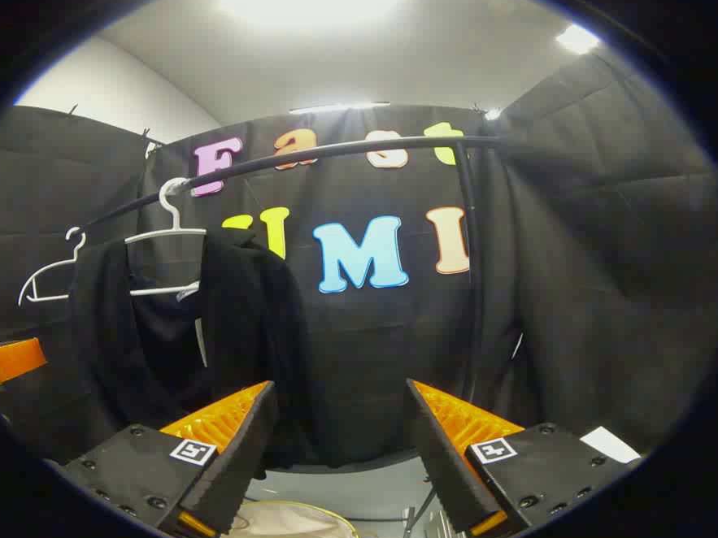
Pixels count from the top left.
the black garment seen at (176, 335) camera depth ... 13.1 inches
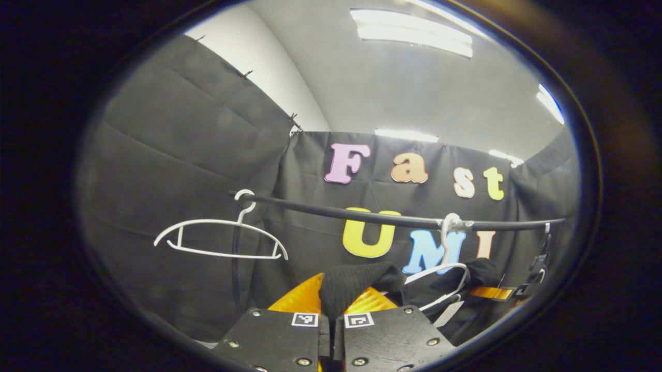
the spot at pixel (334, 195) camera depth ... 40.8 inches
